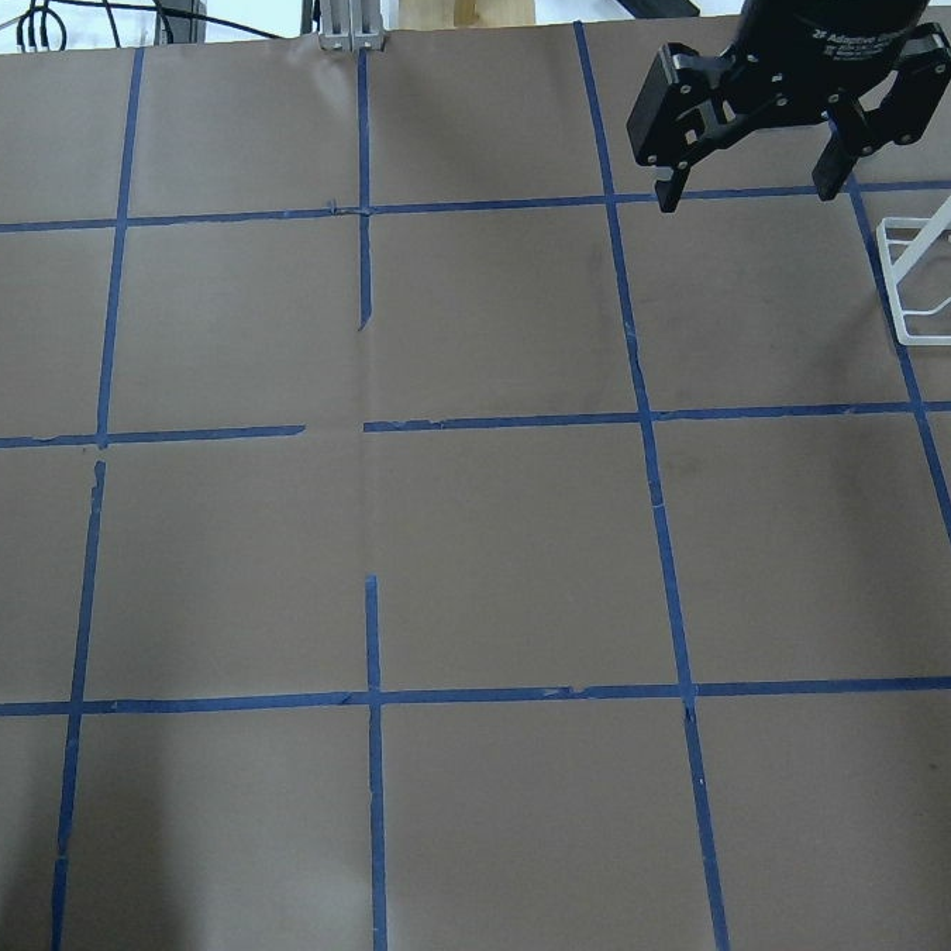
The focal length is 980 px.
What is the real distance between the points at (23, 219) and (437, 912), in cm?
74.7
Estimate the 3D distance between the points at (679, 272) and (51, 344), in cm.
60.4
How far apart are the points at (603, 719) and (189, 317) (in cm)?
51.6
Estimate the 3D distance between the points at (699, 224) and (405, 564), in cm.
44.4
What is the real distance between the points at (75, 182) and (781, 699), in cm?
82.2
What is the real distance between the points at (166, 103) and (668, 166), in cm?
66.5
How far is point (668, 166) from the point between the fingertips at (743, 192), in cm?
6.4
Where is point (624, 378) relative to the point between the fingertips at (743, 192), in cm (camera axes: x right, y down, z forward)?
2.1, 8.7, 32.0
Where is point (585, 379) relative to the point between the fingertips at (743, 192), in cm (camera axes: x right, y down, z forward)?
-1.4, 8.8, 32.2
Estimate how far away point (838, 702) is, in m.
0.768
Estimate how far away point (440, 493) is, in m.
0.858
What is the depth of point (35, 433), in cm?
90.2
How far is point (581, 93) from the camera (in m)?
1.028
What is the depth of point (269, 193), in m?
0.994
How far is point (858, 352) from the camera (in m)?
0.893
